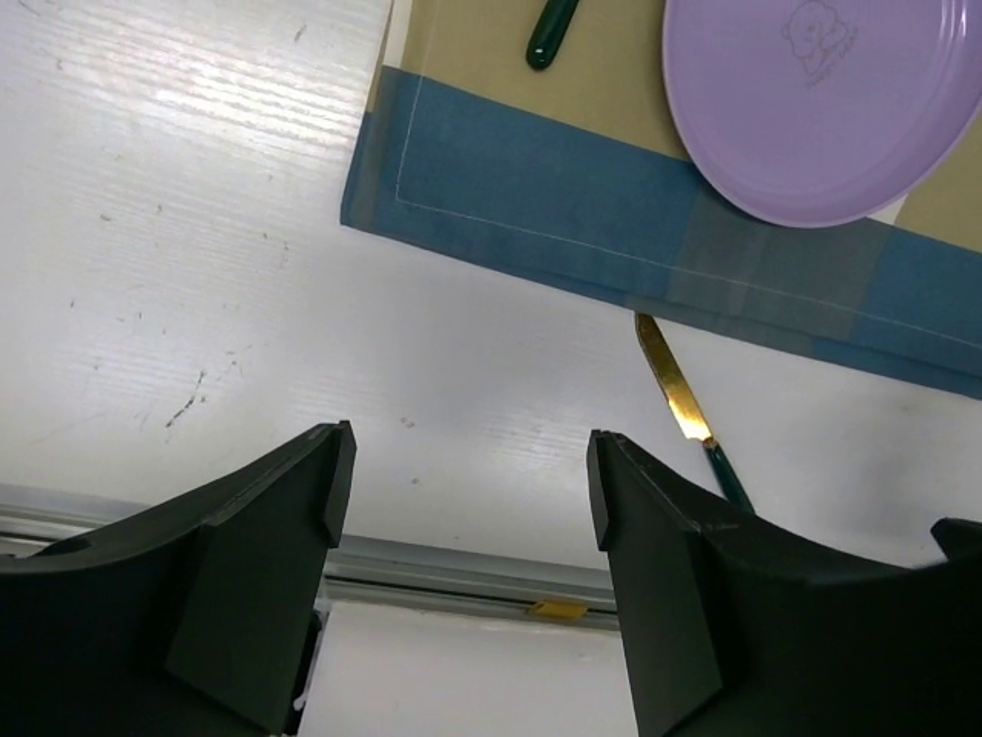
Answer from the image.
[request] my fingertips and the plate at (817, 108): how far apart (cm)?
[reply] about 32.1 cm
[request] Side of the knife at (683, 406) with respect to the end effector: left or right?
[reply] right
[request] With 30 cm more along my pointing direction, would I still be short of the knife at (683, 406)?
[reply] nope
